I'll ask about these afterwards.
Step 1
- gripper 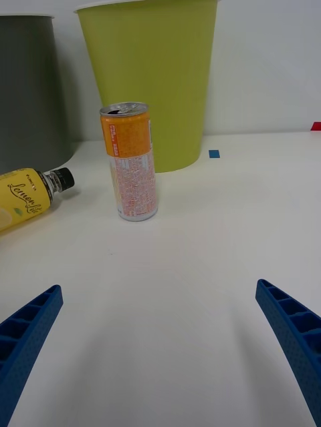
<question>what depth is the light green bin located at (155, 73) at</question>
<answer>345 millimeters</answer>
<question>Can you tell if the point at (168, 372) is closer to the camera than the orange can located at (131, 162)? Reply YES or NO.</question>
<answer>YES</answer>
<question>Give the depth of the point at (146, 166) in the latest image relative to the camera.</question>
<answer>295 millimeters</answer>
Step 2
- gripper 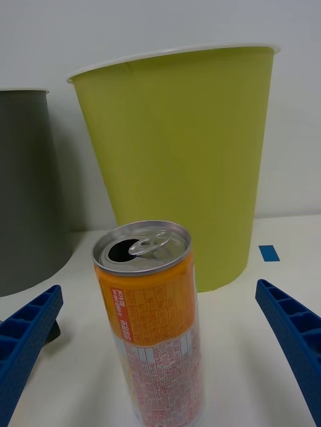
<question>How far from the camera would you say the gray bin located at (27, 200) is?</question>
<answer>310 millimeters</answer>
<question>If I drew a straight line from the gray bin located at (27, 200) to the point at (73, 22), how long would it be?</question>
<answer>245 millimeters</answer>
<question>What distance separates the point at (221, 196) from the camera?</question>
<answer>243 millimeters</answer>
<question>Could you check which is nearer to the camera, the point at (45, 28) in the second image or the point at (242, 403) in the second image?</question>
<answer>the point at (242, 403) in the second image</answer>
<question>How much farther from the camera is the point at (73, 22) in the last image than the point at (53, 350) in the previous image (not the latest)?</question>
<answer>142 millimeters</answer>
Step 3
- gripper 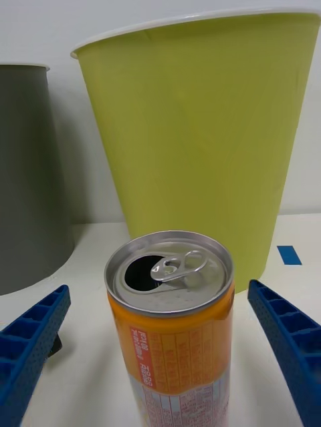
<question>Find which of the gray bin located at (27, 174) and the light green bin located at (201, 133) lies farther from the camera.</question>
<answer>the gray bin</answer>
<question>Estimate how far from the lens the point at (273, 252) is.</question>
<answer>319 millimeters</answer>
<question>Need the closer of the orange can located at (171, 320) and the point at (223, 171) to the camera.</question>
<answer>the orange can located at (171, 320)</answer>
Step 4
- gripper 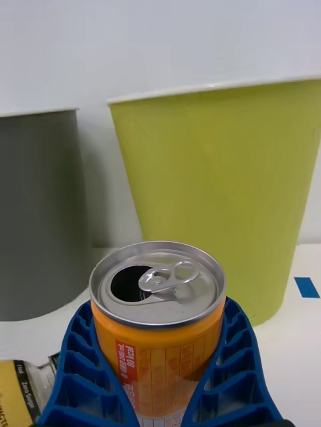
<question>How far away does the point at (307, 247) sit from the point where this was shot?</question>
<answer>391 millimeters</answer>
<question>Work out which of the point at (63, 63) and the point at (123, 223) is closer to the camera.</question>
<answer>the point at (63, 63)</answer>
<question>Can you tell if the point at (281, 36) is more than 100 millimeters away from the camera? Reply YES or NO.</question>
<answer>YES</answer>
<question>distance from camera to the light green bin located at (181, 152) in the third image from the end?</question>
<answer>217 millimeters</answer>
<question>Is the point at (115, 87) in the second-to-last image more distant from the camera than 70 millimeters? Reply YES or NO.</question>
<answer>YES</answer>
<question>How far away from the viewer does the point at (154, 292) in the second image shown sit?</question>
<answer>117 millimeters</answer>
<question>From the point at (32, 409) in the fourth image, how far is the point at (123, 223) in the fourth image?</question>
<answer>292 millimeters</answer>
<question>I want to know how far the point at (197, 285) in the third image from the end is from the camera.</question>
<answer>285 millimeters</answer>
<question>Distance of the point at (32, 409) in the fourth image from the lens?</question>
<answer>176 millimeters</answer>
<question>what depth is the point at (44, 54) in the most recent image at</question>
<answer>350 millimeters</answer>
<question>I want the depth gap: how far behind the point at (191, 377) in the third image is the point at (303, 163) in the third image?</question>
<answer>270 millimeters</answer>
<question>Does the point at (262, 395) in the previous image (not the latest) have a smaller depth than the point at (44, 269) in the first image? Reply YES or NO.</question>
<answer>YES</answer>
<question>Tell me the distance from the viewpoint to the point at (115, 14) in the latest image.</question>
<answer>320 millimeters</answer>
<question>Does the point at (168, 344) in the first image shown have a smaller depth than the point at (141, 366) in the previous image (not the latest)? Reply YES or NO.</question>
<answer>NO</answer>
